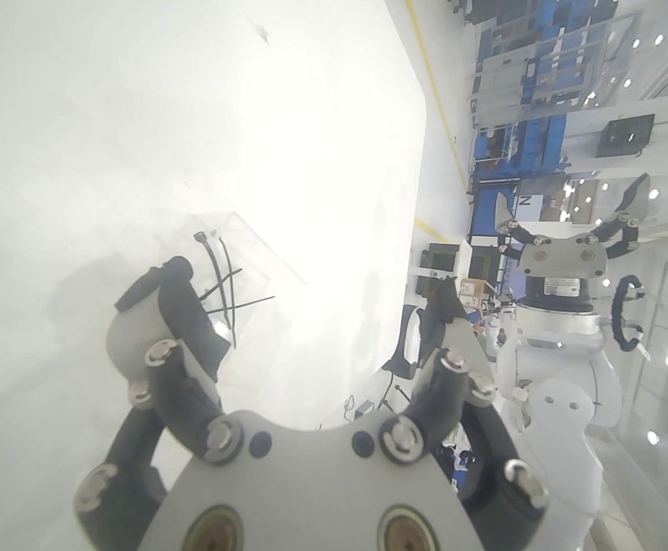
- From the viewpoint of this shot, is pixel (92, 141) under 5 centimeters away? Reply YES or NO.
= NO.
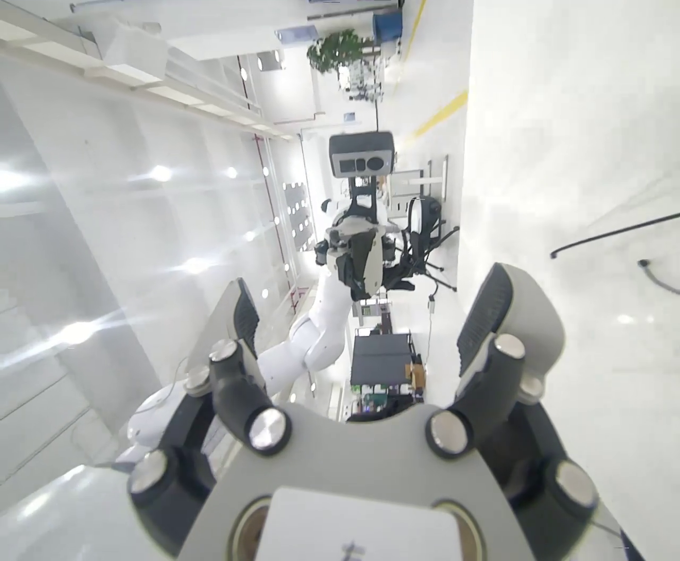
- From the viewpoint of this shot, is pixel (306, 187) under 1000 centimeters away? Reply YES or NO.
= YES.
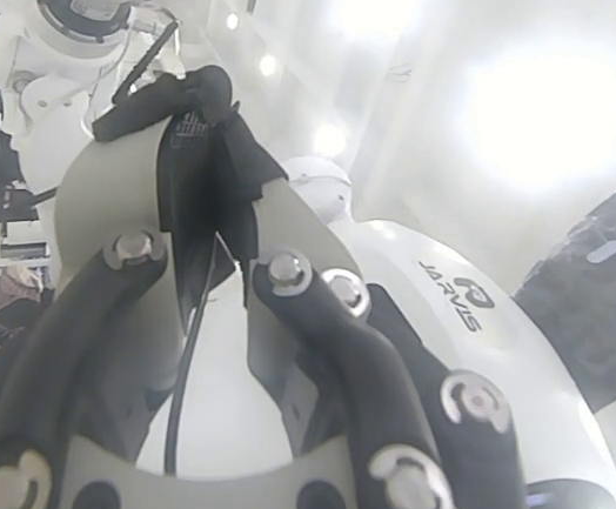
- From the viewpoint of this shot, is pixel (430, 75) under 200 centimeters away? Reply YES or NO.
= NO.
